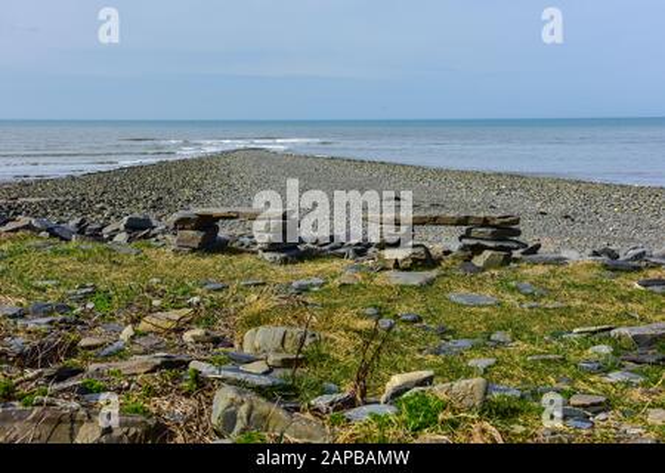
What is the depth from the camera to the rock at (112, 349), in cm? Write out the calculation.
Edges: (97, 356), (125, 341)
True span across the view ≈ 32.0 cm
Span in the image = √((125 − 97)² + (356 − 341)²) = 32 px
Focal length ≈ 770 px
Distance = focal length × true span ÷ span in the image = 770 × 32.0 ÷ 32 = 770.0 cm
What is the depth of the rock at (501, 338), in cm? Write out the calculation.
Edges: (489, 338), (511, 338)
True span across the view ≈ 25.5 cm
Span in the image = 511 − 489 = 22 px
Distance = focal length × true span ÷ span in the image = 770 × 25.5 ÷ 22 = 892.5 cm
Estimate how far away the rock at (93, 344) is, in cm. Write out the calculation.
Edges: (78, 343), (105, 343)
True span across the view ≈ 29.2 cm
Span in the image = 105 − 78 = 27 px
Distance = focal length × true span ÷ span in the image = 770 × 29.2 ÷ 27 = 832.7 cm
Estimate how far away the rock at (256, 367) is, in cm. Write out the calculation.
Edges: (239, 367), (270, 367)
True span across the view ≈ 29.0 cm
Span in the image = 270 − 239 = 31 px
Distance = focal length × true span ÷ span in the image = 770 × 29.0 ÷ 31 = 720.3 cm
